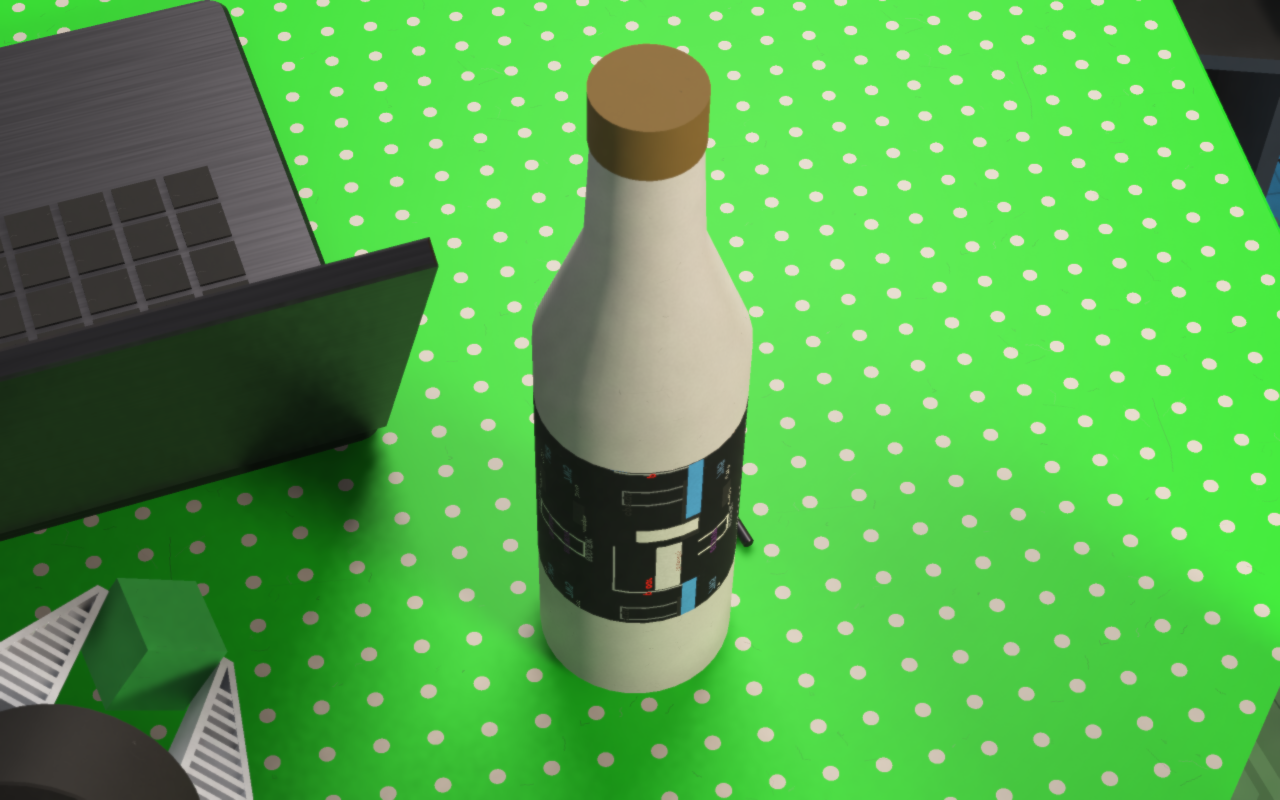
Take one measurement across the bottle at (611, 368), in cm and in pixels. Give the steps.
Physical size ≈ 5.8 cm
Edge pixels: (532, 368), (750, 368)
Size in the image = 750 - 532 = 218 px
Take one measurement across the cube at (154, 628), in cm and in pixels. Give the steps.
Physical size ≈ 3.5 cm
Edge pixels: (154, 579), (154, 710)
Size in the image = 710 - 579 = 131 px
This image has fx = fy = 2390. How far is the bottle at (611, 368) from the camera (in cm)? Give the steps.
Distance from the camera = focal length * physical size / size in the image = 2390 * 5.8 / 218 = 63.6 cm
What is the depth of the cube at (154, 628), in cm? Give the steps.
Distance from the camera = focal length * physical size / size in the image = 2390 * 3.5 / 131 = 63.9 cm
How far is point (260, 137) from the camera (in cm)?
86.5
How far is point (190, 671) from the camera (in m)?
0.635
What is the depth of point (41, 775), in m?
0.543
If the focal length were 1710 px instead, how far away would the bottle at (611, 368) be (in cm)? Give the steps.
Distance from the camera = focal length * physical size / size in the image = 1710 * 5.8 / 218 = 45.5 cm
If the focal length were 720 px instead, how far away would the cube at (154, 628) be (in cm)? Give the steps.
Distance from the camera = focal length * physical size / size in the image = 720 * 3.5 / 131 = 19.2 cm
